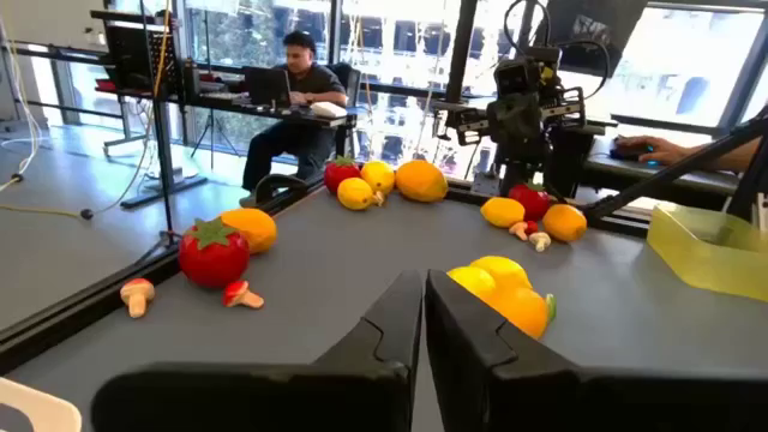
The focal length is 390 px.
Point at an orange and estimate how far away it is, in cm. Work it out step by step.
Pixel: (564, 221)
Edge pixels: (546, 214), (584, 232)
Apparent size = √((584 - 546)² + (232 - 214)²) = 42 px
True size ≈ 6.3 cm
Distance from the camera = focal length · true size / apparent size = 390 · 6.3 / 42 = 58.5 cm
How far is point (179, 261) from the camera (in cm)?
38.8
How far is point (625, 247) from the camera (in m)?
0.63
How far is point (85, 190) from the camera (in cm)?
274.8
